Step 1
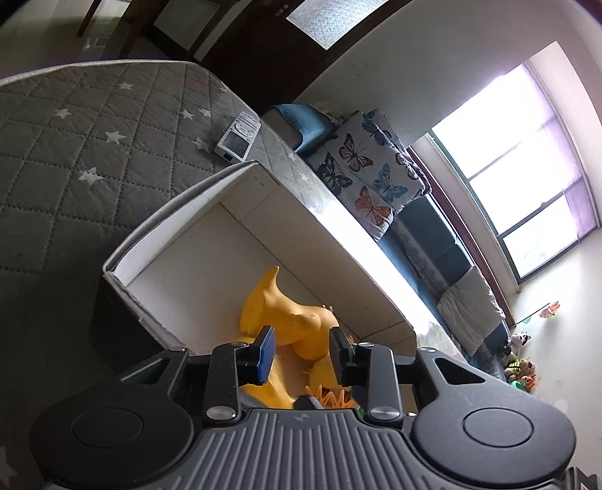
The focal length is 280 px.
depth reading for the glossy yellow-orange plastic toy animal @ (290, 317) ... 21cm.
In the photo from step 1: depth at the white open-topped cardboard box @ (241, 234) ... 28cm.
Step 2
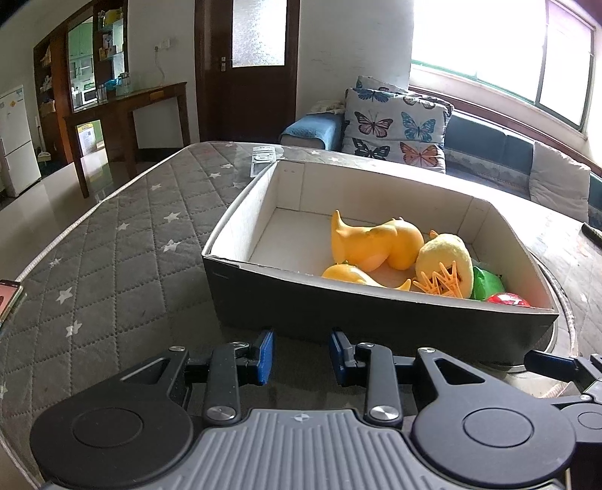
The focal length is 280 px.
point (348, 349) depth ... 11cm.
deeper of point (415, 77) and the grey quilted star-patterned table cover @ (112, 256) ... Point (415, 77).
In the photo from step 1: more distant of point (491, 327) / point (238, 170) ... Point (491, 327).
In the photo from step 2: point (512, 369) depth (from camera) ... 19cm.
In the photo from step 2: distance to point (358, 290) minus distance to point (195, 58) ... -150cm.
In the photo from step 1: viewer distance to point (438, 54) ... 129cm.
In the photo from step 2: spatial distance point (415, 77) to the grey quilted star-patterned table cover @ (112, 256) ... 256cm.
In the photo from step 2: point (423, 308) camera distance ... 16cm.
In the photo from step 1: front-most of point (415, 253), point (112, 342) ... Point (112, 342).
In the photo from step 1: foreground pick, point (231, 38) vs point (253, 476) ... Point (253, 476).
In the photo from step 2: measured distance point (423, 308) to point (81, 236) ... 41cm.
